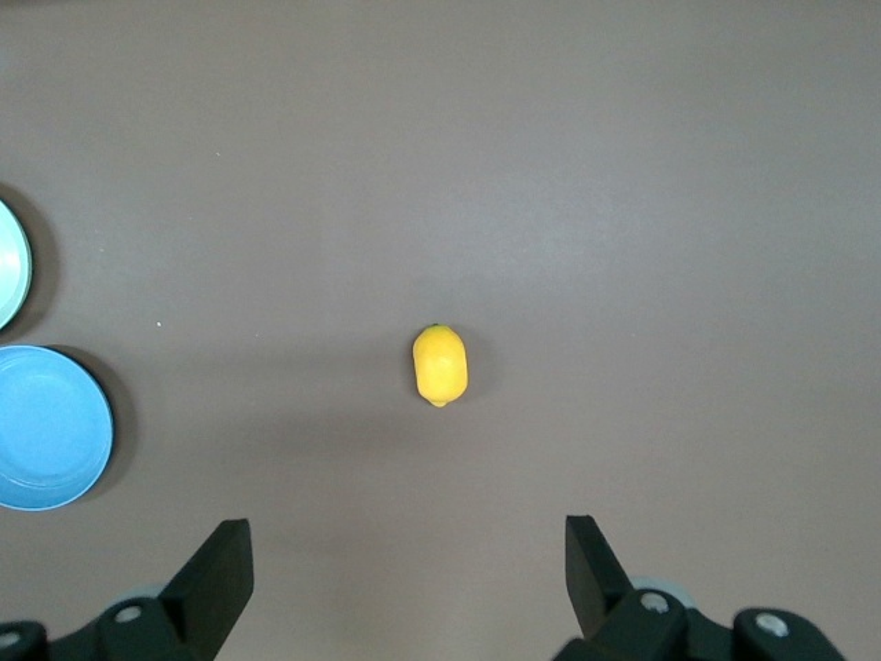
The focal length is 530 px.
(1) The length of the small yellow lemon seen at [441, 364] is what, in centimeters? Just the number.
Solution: 8.6
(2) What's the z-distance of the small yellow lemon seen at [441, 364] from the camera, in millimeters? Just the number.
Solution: 570
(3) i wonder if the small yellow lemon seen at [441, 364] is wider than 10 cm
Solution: No.
